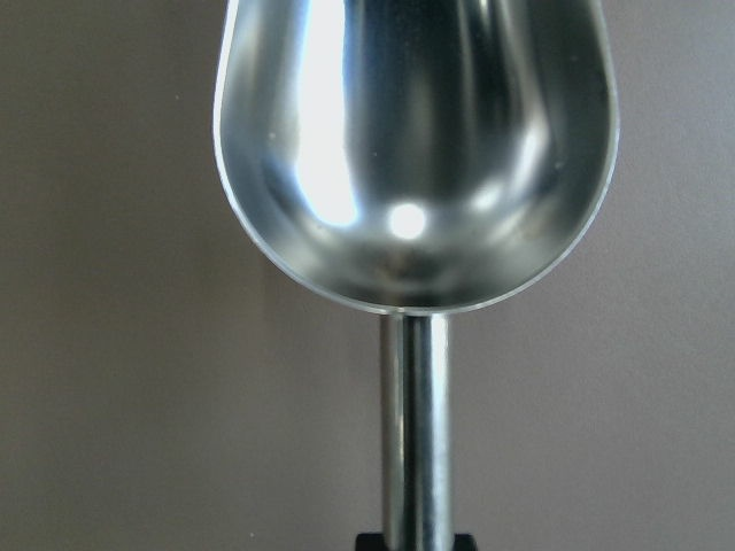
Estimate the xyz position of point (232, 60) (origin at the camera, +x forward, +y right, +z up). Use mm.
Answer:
(125, -32, 50)

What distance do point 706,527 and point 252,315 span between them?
217 mm

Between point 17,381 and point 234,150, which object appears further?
point 17,381

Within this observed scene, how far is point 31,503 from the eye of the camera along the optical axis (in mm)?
220

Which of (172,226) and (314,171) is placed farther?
(172,226)

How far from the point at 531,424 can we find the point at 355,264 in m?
0.14

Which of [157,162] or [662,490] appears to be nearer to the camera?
[157,162]

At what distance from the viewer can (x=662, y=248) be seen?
0.21m

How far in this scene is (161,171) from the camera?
206 millimetres

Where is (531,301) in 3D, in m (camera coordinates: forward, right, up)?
(0.216, 0.066, -0.011)

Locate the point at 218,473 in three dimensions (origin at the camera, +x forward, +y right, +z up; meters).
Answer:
(0.221, -0.063, -0.083)

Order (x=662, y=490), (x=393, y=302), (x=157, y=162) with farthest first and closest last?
(x=662, y=490), (x=157, y=162), (x=393, y=302)

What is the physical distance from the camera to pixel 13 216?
0.678 ft

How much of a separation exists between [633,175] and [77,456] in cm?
25.3

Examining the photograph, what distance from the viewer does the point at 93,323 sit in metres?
0.21

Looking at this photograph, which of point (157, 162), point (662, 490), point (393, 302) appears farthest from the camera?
point (662, 490)

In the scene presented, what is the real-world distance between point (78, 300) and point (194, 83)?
97mm

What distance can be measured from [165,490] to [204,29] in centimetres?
18.6

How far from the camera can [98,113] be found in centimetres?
20.3

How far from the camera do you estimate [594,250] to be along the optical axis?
0.21 m

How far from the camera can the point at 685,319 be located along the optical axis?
0.22m

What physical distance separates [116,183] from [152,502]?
0.433 feet

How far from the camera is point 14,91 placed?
20.1cm
